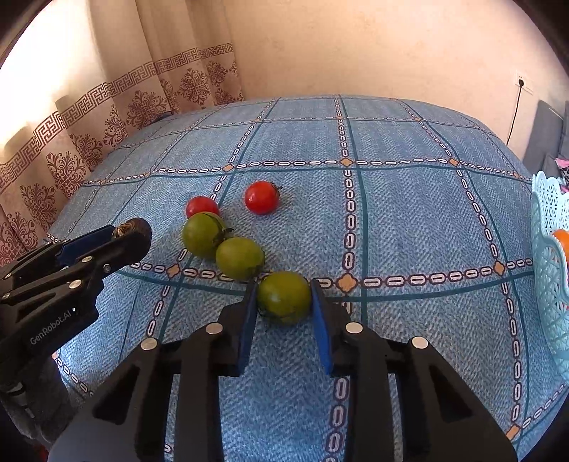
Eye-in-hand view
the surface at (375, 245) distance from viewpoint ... 14 cm
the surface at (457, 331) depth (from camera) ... 9 cm
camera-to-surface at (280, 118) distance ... 30 cm
